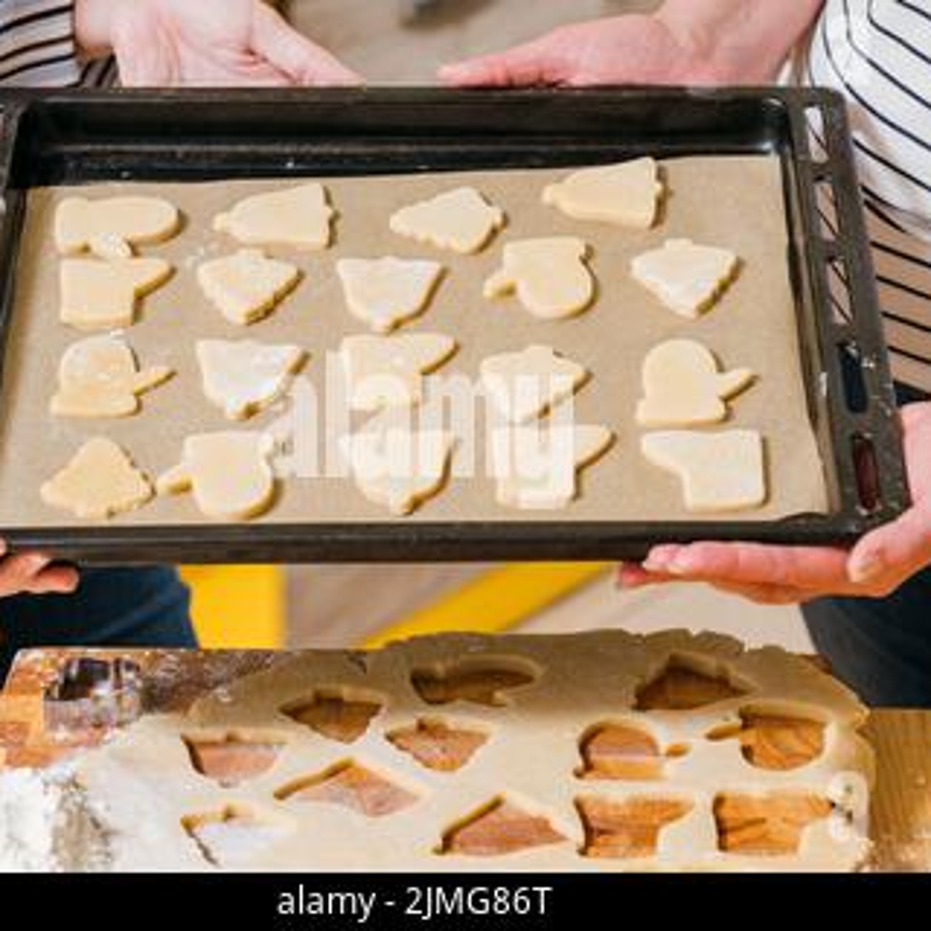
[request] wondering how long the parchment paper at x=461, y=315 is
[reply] Maybe 37.6 cm.
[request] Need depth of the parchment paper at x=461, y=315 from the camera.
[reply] Approximately 160.9 cm.
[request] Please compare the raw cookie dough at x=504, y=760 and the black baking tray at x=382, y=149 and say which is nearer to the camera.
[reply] The raw cookie dough, by the look of it.
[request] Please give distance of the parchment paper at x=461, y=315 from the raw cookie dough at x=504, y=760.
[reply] About 24.8 cm apart.
